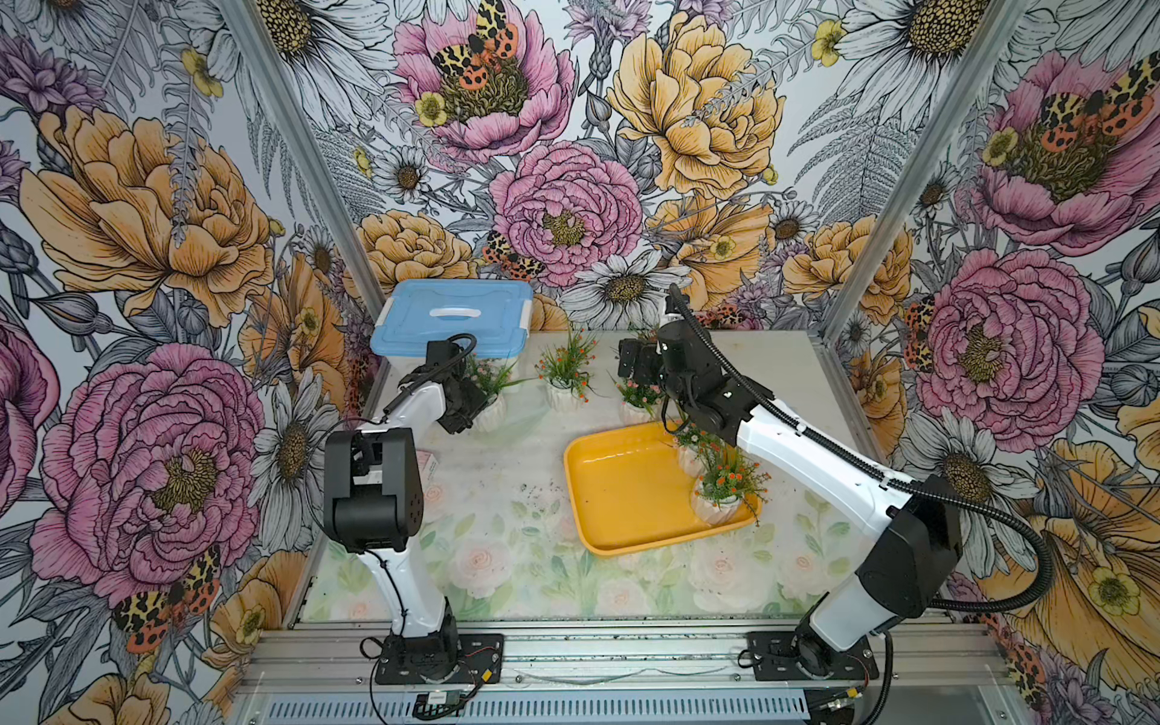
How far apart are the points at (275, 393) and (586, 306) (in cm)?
71.5
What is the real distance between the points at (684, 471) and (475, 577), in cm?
45.7
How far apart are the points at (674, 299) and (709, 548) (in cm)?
48.6
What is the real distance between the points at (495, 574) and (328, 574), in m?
0.307
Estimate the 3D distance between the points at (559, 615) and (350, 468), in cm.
47.9
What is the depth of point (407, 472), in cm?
52.1
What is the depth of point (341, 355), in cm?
103.7
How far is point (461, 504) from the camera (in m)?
0.934
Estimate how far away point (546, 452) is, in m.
1.012
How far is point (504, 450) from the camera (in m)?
1.016
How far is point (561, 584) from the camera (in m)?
0.832
